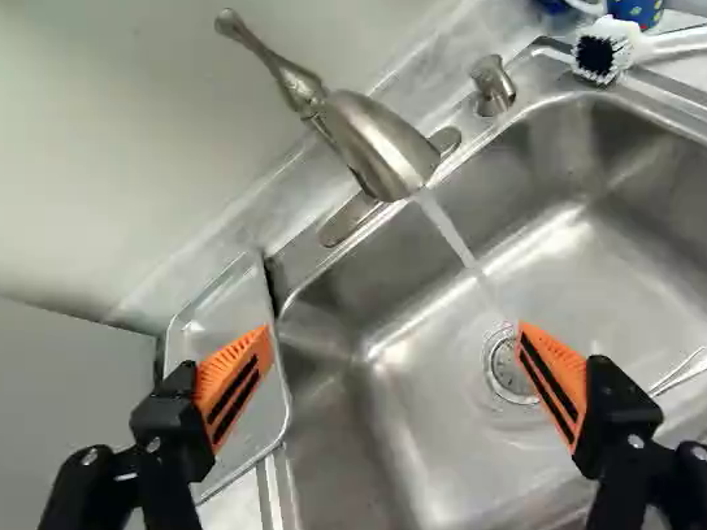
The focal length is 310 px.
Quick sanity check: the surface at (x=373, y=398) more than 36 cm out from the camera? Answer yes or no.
yes
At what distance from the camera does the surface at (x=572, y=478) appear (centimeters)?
35.5
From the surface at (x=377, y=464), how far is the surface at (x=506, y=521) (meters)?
0.185
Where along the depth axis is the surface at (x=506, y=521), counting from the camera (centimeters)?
37.5
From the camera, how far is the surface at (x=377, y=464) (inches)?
18.6
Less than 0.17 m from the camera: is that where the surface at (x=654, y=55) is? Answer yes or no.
no
